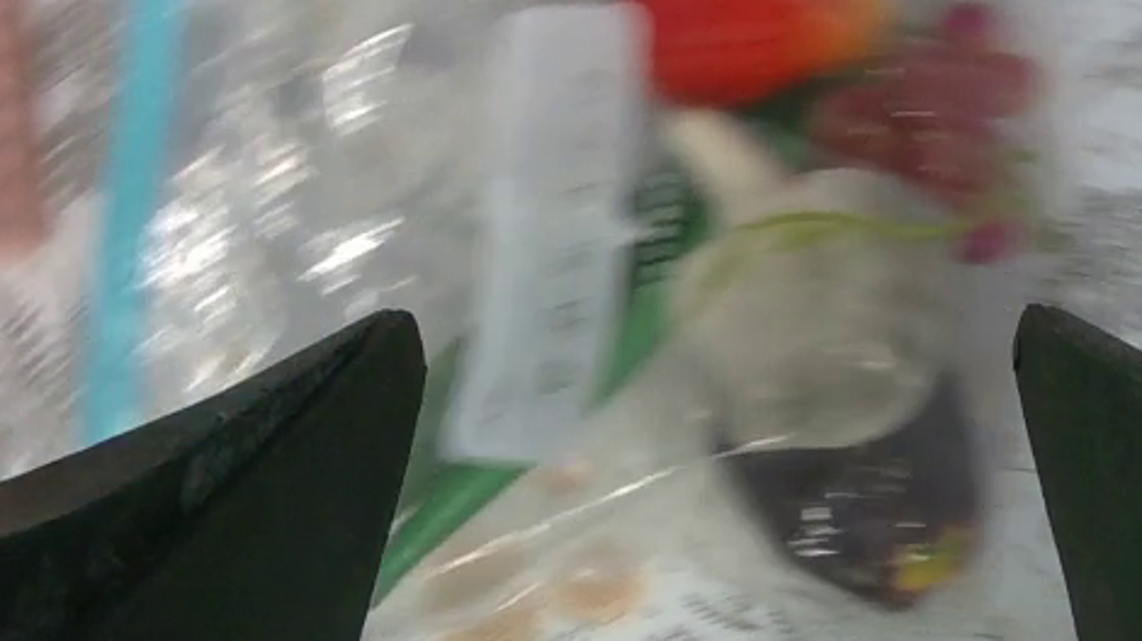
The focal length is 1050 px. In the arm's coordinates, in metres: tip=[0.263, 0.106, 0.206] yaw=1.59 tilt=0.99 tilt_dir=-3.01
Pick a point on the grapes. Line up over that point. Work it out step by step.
Grapes: at (931, 110)
Where the gripper would land: (805, 329)
Gap right in the picture ≈ 0.033 m
Gap up in the picture ≈ 0.057 m
Picture right, in the arm's axes = (cos(yaw), sin(yaw)) = (cos(1.59), sin(1.59)) = (-0.019, 1.000)
Picture up, in the arm's axes = (-sin(yaw), cos(yaw)) = (-1.000, -0.019)
Move = gap right * picture right + gap up * picture up = 0.033 * (-0.019, 1.000) + 0.057 * (-1.000, -0.019) = (-0.058, 0.032) m
Goal = tip + move = (0.263, 0.106) + (-0.058, 0.032) = (0.205, 0.138) m
Length of the move = sqrt((-0.058)^2 + 0.032^2) = 0.066 m
Lined up to begin with (within 0.02 m)? 0.066 >= 0.02, so no
